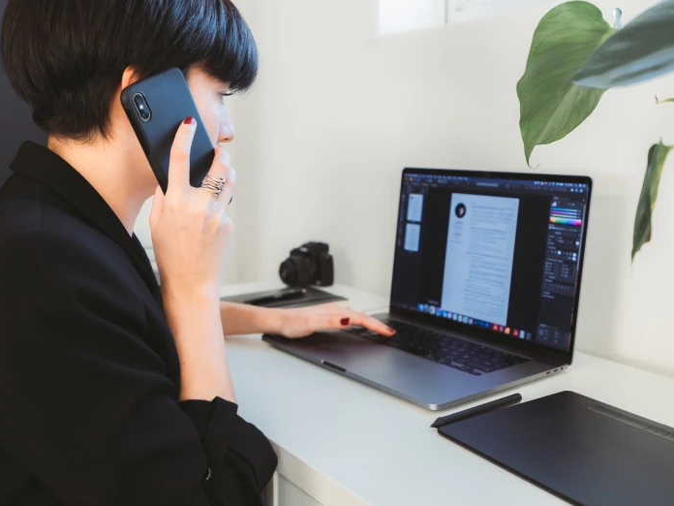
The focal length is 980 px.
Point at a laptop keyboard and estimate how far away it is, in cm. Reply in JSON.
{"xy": [443, 349], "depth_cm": 134.2}
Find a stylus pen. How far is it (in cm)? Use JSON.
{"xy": [477, 410], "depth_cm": 113.6}
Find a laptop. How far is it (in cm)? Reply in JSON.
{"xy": [470, 288], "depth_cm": 141.7}
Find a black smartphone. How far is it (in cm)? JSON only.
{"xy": [164, 123], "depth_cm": 114.8}
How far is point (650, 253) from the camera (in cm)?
133.5
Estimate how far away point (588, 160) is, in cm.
139.7
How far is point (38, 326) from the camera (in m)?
0.96
